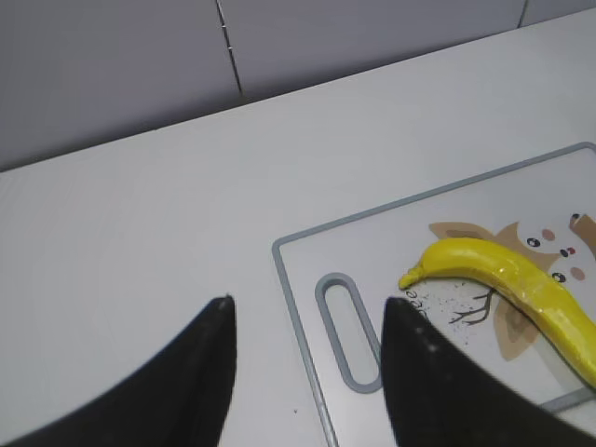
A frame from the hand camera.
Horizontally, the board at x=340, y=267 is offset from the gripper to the right.
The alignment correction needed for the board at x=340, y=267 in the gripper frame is 0.035 meters to the right and 0.137 meters down.
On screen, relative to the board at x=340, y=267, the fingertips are lower.
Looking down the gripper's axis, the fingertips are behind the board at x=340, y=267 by 0.298 meters.
